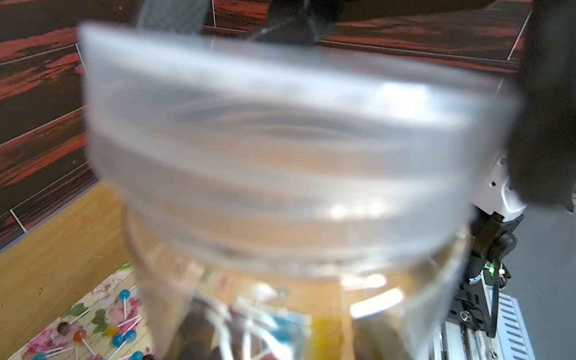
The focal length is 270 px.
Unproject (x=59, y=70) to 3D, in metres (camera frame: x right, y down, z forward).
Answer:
(-0.431, -0.194, 0.484)

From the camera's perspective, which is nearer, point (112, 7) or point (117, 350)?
point (117, 350)

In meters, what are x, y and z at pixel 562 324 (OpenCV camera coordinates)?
(0.406, 0.199, 0.426)

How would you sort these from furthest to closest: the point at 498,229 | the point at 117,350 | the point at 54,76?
the point at 54,76
the point at 498,229
the point at 117,350

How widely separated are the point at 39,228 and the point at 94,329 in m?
0.261

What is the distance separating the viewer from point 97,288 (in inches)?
16.31

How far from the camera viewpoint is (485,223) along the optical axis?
39.5 cm

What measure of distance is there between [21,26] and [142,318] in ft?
1.577

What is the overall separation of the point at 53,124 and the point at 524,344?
84.6cm

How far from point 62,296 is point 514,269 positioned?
74.1 centimetres

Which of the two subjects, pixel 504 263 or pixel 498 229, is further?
pixel 504 263

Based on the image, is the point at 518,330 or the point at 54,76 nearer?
the point at 518,330

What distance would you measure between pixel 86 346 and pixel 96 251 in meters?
0.159

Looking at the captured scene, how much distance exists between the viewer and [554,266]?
19.77 inches

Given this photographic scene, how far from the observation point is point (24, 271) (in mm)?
433

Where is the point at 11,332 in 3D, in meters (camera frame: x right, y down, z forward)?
(-0.382, 0.196, 0.367)

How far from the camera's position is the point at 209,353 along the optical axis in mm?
76

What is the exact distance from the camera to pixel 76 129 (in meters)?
0.541

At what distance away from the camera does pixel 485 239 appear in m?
0.397

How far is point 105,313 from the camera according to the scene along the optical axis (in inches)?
15.33

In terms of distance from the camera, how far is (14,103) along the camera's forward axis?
1.420ft

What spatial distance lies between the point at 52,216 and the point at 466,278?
76.1 centimetres

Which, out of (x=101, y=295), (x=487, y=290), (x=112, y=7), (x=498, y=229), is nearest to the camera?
(x=498, y=229)
